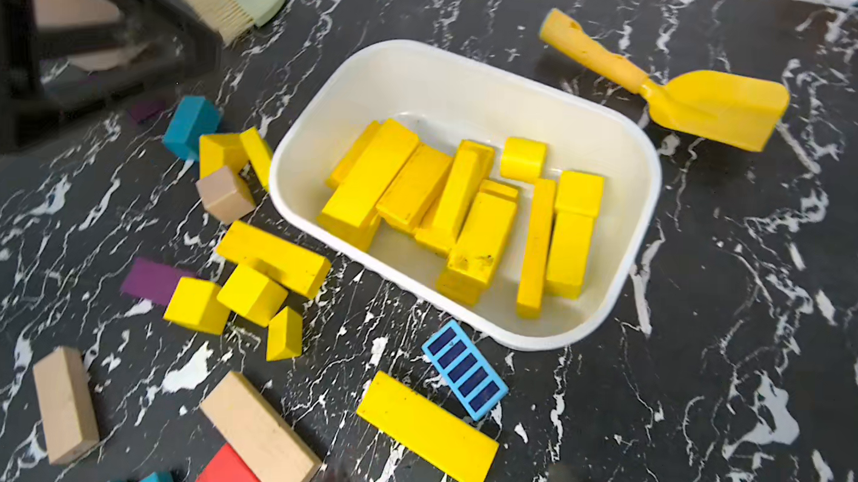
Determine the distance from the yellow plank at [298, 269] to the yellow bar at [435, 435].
6.0 inches.
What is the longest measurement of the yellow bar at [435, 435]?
3.5 inches.
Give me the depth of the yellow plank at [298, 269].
12.2 inches.
